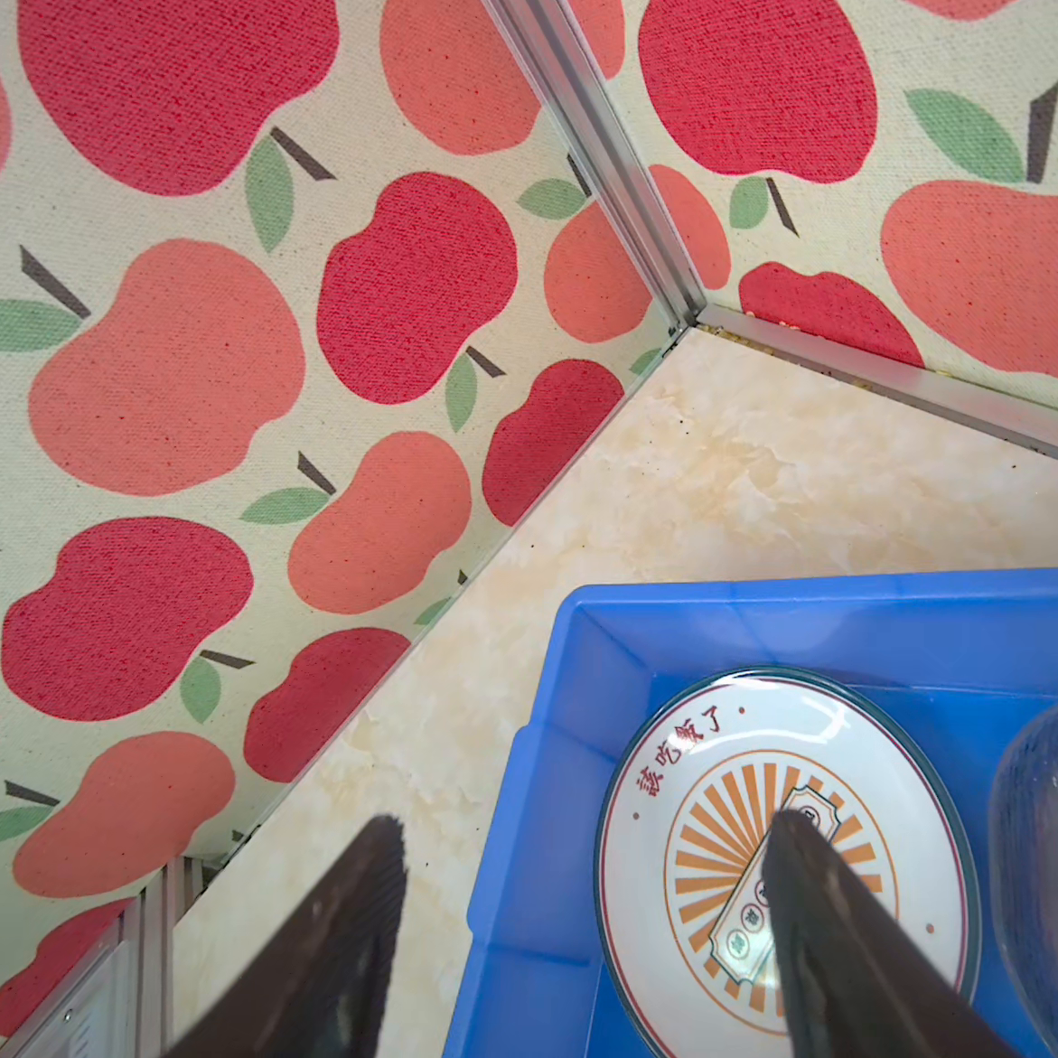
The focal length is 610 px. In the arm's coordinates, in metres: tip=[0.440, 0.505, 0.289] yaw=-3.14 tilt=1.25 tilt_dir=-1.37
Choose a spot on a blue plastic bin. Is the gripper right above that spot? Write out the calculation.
Blue plastic bin: at (967, 650)
Where the gripper would land: (890, 993)
Gap right in the picture ≈ 0.078 m
Gap up in the picture ≈ 0.106 m
Picture right, in the arm's axes = (cos(yaw), sin(yaw)) = (cos(-3.14), sin(-3.14)) = (-1.000, -0.002)
Picture up, in the arm's axes = (-sin(yaw), cos(yaw)) = (0.002, -1.000)
Move = gap right × picture right + gap up × picture up = 0.078 × (-1.000, -0.002) + 0.106 × (0.002, -1.000) = (-0.078, -0.106) m
New position = tip + move = (0.440, 0.505) + (-0.078, -0.106) = (0.362, 0.399) m
Length of the move = √((-0.078)² + (-0.106)²) = 0.132 m
Lined up (within 0.02 m)? 0.132 ≥ 0.02, so no
